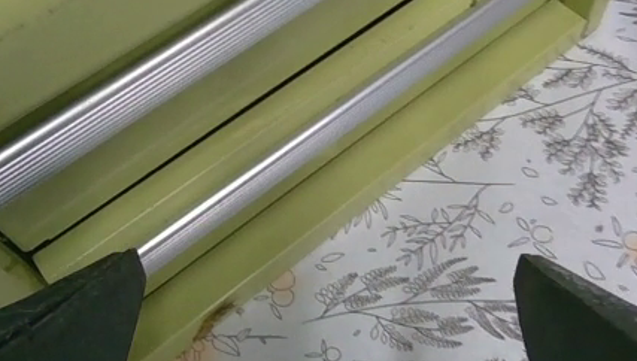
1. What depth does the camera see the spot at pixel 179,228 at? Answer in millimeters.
191 millimeters
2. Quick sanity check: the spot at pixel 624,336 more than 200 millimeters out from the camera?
no
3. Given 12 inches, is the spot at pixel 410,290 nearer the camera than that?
yes
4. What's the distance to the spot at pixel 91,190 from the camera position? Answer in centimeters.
16.9 centimeters
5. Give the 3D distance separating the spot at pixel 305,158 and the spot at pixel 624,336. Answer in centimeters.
12.8 centimeters
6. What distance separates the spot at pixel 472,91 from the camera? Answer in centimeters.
27.9 centimeters
